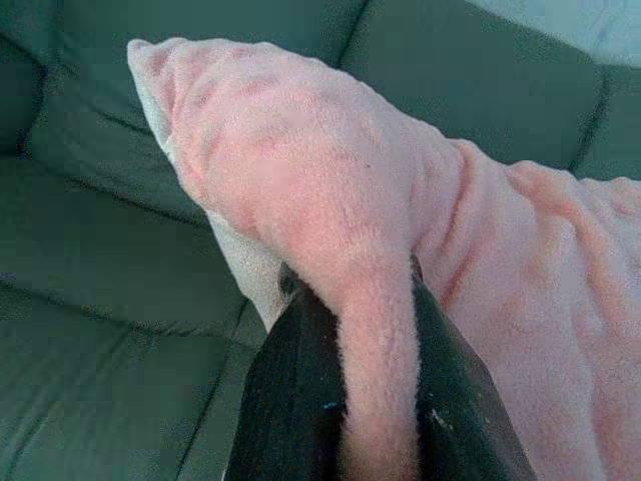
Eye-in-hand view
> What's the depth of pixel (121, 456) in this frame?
0.384m
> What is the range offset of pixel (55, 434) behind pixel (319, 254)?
0.318m
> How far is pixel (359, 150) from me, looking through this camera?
0.074m
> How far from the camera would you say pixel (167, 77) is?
0.139m
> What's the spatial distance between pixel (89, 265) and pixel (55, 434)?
0.235m
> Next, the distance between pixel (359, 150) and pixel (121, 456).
0.431m
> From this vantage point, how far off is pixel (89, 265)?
0.548m
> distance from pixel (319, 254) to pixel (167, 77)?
0.111m
